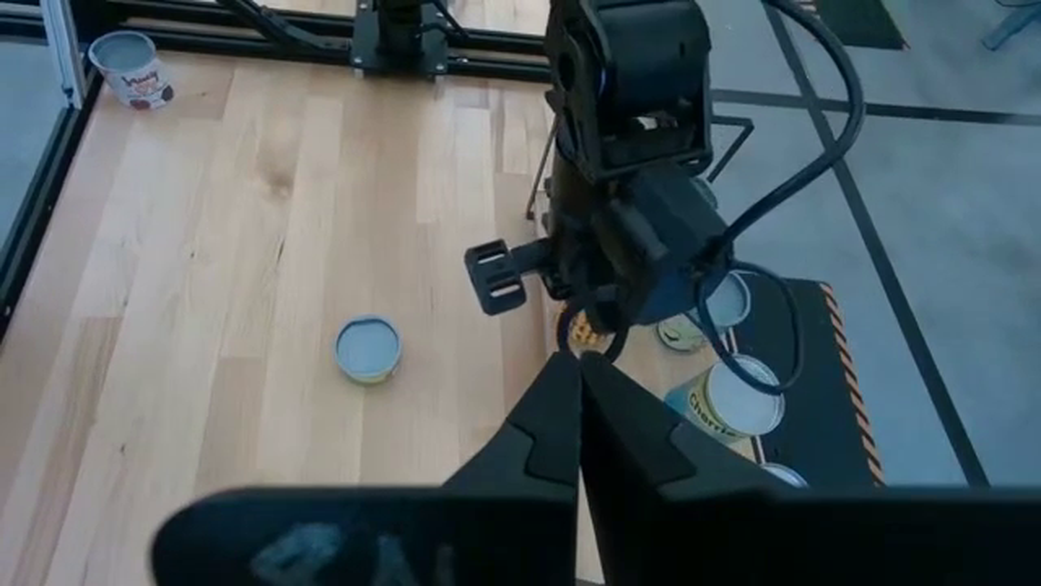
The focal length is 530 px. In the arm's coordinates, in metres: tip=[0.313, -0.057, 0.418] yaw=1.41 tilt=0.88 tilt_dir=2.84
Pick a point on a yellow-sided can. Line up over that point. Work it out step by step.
Yellow-sided can: at (732, 409)
Spot straight below the gripper: (451, 535)
Error right in the image ≈ 0.215 m
Error up in the image ≈ 0.087 m
Image right, in the arm's axes = (cos(yaw), sin(yaw)) = (cos(1.41), sin(1.41)) = (0.160, 0.987)
Image up, in the arm's axes = (-sin(yaw), cos(yaw)) = (-0.987, 0.160)
Move = error right × image right + error up × image up = 0.215 × (0.160, 0.987) + 0.087 × (-0.987, 0.160) = (-0.051, 0.226) m
Goal = tip + move = (0.313, -0.057) + (-0.051, 0.226) = (0.262, 0.169) m
Distance to move = √((-0.051)² + 0.226²) = 0.232 m
Lined up before moving (within 0.02 m)? 0.232 ≥ 0.02, so no
